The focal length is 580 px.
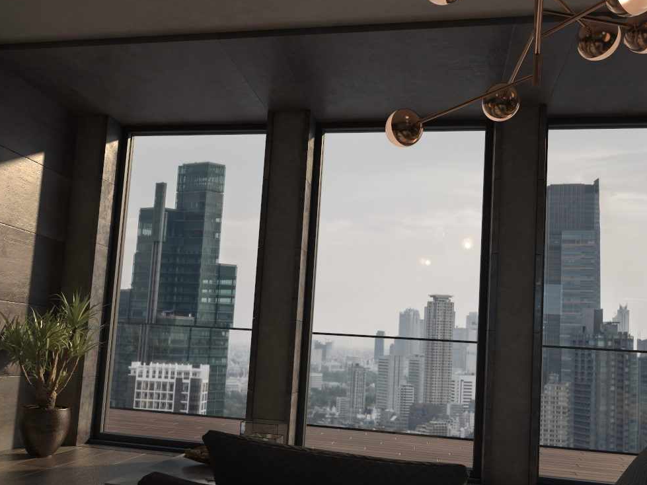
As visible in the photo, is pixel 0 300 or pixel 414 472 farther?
pixel 0 300

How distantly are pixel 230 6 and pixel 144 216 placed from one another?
244 cm

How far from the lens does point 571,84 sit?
4.40m

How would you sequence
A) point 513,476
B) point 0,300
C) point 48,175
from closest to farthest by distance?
1. point 513,476
2. point 0,300
3. point 48,175

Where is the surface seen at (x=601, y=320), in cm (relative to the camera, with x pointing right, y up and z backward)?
(221, -62, -460)

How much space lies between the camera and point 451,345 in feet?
15.7

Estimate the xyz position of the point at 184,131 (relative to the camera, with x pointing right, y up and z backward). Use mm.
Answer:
(-1308, 1042, -5619)

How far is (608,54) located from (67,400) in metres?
4.83

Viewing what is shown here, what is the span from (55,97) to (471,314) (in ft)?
13.2

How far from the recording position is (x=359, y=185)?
17.1ft

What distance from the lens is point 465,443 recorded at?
4.62m

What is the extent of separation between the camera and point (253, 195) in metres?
5.40

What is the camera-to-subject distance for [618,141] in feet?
15.9

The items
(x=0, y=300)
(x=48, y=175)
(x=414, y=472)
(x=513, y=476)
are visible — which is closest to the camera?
(x=414, y=472)

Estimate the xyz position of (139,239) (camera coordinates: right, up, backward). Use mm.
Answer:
(-1738, 25, -5543)

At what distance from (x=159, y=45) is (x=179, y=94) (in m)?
0.80

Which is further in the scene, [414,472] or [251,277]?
[251,277]

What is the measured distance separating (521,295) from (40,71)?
414 centimetres

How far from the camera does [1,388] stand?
456 cm

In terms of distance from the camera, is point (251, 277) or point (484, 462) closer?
point (484, 462)

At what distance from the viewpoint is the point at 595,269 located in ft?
15.4

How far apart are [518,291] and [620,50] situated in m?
1.77

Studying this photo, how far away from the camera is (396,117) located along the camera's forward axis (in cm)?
297
